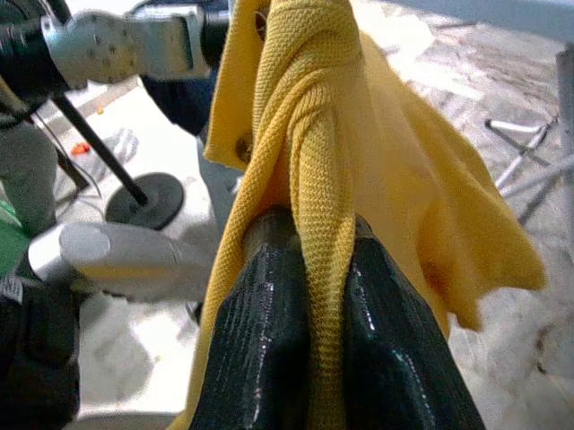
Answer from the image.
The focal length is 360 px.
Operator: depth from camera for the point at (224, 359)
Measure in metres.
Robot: 0.06
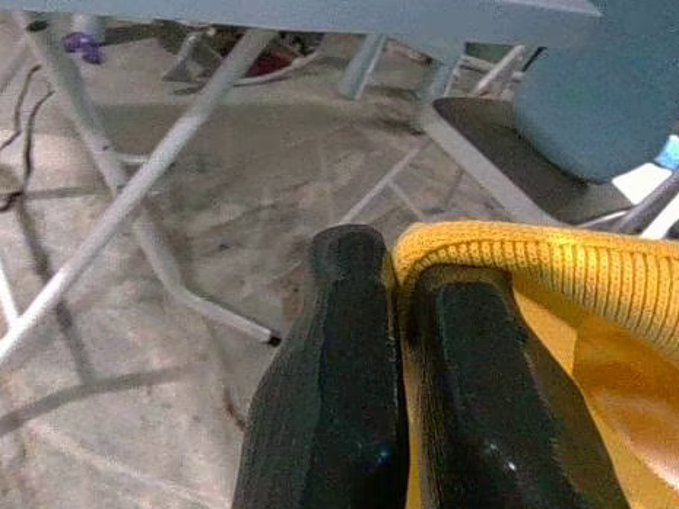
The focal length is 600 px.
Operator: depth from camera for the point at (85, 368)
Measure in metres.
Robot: 0.90
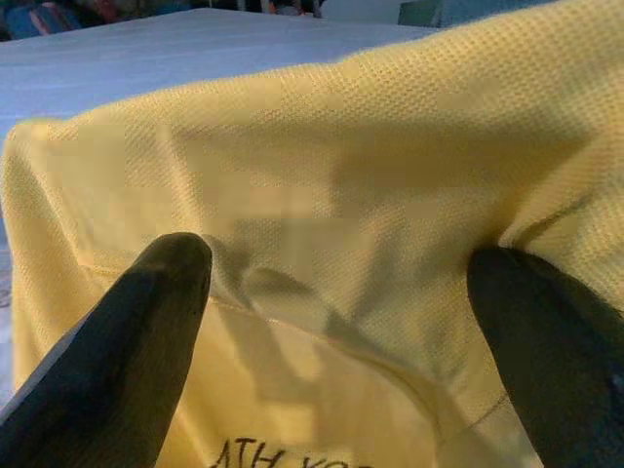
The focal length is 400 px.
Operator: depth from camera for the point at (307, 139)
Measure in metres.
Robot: 0.08
